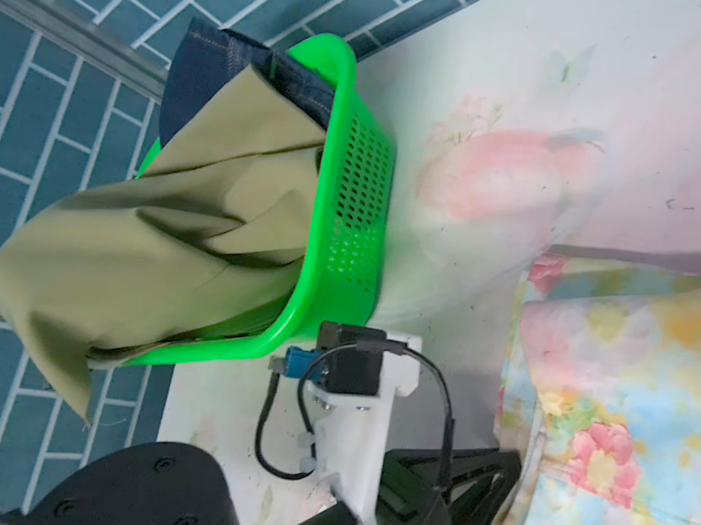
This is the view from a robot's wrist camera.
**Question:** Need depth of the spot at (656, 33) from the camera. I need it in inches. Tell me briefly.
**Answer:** About 12.0 inches.

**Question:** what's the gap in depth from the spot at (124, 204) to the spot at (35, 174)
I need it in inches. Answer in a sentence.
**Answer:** I'd say 7.8 inches.

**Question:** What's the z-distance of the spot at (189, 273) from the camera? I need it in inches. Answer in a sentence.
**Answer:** I'd say 17.0 inches.

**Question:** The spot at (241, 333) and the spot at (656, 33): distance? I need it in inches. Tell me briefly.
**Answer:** About 17.2 inches, straight-line.

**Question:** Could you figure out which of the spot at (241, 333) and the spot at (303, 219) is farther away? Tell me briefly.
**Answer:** The spot at (241, 333), I'd say.

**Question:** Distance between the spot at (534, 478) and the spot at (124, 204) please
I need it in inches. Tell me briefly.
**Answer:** About 15.7 inches, straight-line.

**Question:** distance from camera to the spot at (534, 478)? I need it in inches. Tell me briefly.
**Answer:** 9.8 inches, roughly.

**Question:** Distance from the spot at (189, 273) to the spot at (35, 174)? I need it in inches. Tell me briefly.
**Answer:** Somewhere around 13.3 inches.

